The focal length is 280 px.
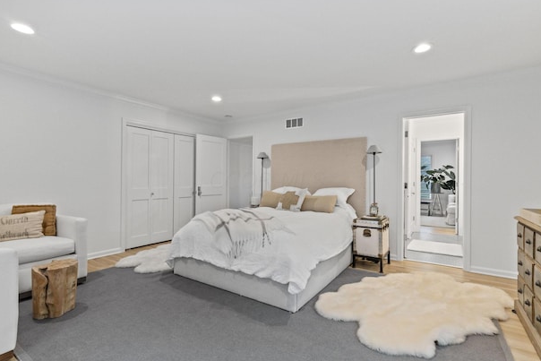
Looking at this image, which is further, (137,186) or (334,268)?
(137,186)

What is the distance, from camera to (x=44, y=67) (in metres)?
3.30

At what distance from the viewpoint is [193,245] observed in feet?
10.2

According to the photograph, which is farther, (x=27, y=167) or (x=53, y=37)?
(x=27, y=167)

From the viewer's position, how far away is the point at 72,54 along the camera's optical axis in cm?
293

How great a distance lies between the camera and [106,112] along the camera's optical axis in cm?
420

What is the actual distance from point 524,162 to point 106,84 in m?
5.41

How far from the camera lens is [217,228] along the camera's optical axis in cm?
297

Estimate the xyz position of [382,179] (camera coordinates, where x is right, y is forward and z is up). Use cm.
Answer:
(168, 426, 1)

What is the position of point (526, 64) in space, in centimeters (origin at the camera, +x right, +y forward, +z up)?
(290, 322, 131)

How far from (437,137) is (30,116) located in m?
7.27

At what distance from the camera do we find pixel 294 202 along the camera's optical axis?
414 cm

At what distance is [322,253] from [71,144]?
3621 millimetres

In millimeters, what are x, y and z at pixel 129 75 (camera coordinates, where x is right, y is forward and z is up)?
(-1779, 3518, 1321)

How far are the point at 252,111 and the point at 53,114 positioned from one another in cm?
304

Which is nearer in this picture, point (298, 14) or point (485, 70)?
point (298, 14)

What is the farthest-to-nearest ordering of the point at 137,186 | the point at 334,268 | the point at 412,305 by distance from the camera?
the point at 137,186, the point at 334,268, the point at 412,305

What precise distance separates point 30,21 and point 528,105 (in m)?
5.17

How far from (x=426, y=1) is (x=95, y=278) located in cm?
418

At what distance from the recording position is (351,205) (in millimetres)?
4463

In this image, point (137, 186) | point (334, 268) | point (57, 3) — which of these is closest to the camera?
point (57, 3)

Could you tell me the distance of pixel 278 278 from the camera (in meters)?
2.46

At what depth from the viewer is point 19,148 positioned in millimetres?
3370
